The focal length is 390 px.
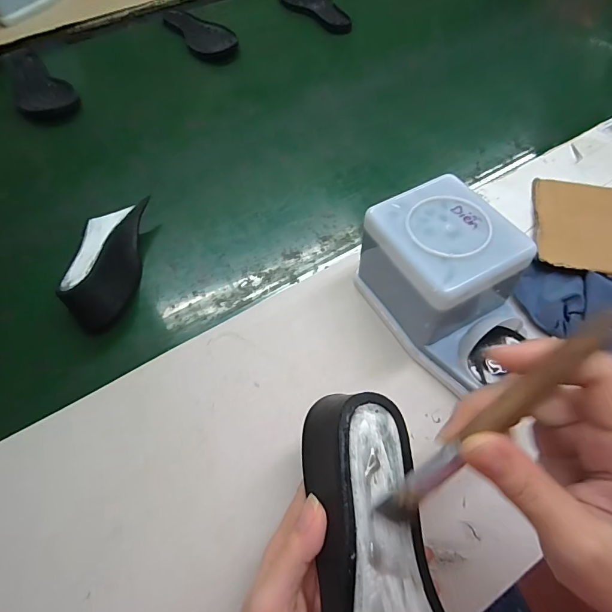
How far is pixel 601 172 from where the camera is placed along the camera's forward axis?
485 mm

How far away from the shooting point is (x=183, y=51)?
732mm

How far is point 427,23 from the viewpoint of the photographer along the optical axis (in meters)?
0.736

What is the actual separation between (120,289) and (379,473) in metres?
0.334

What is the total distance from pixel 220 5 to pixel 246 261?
0.682 meters

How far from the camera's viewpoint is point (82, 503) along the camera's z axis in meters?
0.304

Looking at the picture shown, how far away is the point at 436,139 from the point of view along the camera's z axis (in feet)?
1.811

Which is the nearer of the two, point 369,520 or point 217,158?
point 369,520

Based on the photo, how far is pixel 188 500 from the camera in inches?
12.07

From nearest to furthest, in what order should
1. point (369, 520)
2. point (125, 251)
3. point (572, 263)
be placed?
point (369, 520) < point (572, 263) < point (125, 251)

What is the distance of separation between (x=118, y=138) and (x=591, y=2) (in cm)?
127.0

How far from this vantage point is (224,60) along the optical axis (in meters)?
0.716

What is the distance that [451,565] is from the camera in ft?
0.921

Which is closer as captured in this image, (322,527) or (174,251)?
(322,527)

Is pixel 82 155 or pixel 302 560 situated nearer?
pixel 302 560

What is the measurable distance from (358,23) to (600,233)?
24.59 inches

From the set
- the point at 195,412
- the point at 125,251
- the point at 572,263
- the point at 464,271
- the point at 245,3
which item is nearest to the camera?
the point at 464,271

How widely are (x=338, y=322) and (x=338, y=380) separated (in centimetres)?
6.0

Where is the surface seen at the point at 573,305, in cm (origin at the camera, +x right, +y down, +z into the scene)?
(25.6, 0.0, 37.2)

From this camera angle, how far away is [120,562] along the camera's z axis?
0.289 m

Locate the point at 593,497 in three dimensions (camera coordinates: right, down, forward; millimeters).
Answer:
(116, 77, 157)

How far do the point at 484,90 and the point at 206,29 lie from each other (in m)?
0.534

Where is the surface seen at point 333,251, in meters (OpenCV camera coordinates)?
(0.032, -0.064, 0.459)
